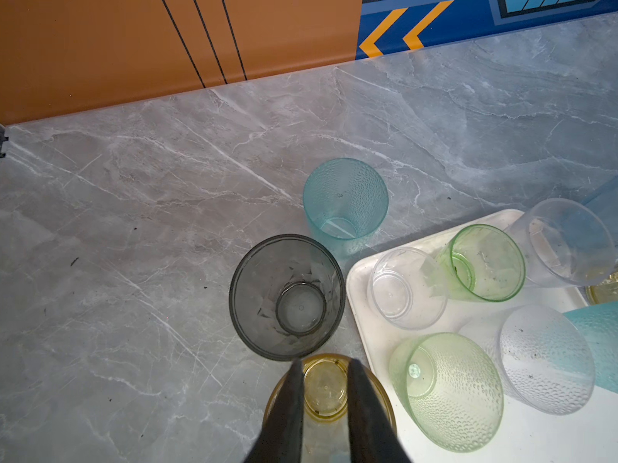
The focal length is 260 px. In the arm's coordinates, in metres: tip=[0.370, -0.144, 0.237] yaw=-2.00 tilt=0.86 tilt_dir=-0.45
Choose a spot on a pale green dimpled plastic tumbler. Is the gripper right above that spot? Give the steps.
Pale green dimpled plastic tumbler: pixel (445, 380)
Where the gripper would land: (320, 353)
Error right in the picture: about 0.097 m
Error up in the picture: about -0.016 m
Picture right, in the arm's axes = (cos(yaw), sin(yaw)) = (cos(-2.00), sin(-2.00)) = (-0.416, -0.909)
Picture up, in the arm's axes = (-sin(yaw), cos(yaw)) = (0.909, -0.416)
Move = error right * picture right + error up * picture up = 0.097 * (-0.416, -0.909) + (-0.016) * (0.909, -0.416) = (-0.055, -0.082) m
New position = tip + move = (0.370, -0.144) + (-0.055, -0.082) = (0.315, -0.226) m
Distance to move = sqrt((-0.055)^2 + (-0.082)^2) = 0.099 m
Lined up (within 0.02 m)? 0.099 >= 0.02, so no
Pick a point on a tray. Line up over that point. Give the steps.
Tray: pixel (612, 431)
Where the gripper would land: (320, 353)
Error right in the picture: about 0.313 m
Error up in the picture: about -0.074 m
Picture right, in the arm's axes = (cos(yaw), sin(yaw)) = (cos(-2.00), sin(-2.00)) = (-0.416, -0.909)
Picture up, in the arm's axes = (-sin(yaw), cos(yaw)) = (0.909, -0.416)
Move = error right * picture right + error up * picture up = 0.313 * (-0.416, -0.909) + (-0.074) * (0.909, -0.416) = (-0.197, -0.254) m
New position = tip + move = (0.370, -0.144) + (-0.197, -0.254) = (0.173, -0.398) m
Distance to move = sqrt((-0.197)^2 + (-0.254)^2) = 0.321 m
Lined up before moving (within 0.02 m)? 0.321 >= 0.02, so no
